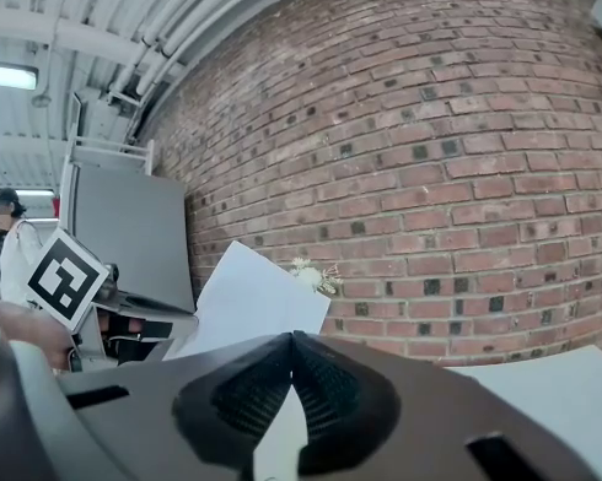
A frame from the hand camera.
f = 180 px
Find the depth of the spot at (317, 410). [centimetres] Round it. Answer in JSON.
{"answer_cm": 8}
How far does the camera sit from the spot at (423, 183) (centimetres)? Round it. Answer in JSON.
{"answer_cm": 41}
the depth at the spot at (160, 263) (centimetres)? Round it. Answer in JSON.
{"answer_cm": 69}
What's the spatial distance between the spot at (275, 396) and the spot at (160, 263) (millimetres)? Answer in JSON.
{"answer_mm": 851}
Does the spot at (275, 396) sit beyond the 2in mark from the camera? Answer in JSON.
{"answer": true}
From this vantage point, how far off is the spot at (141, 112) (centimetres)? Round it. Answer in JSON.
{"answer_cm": 119}
